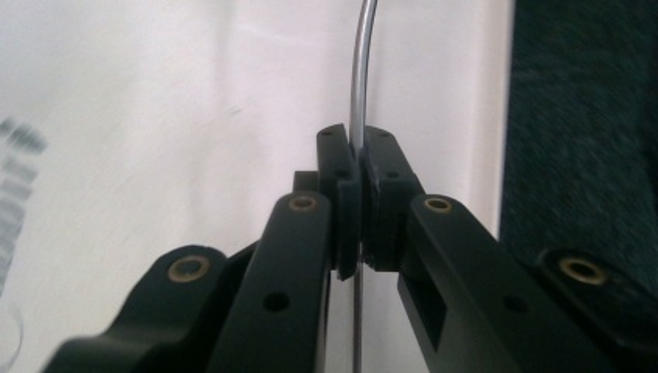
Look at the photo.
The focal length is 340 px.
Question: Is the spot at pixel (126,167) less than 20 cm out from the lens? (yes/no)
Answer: yes

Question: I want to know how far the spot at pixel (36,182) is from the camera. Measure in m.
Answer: It's about 0.141 m away.

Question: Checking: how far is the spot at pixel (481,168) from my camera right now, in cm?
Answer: Maybe 17.7 cm.

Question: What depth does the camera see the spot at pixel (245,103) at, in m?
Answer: The depth is 0.162 m.

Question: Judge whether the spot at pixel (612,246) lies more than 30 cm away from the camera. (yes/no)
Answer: no

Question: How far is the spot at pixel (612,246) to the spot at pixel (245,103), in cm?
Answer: I'd say 19.7 cm.

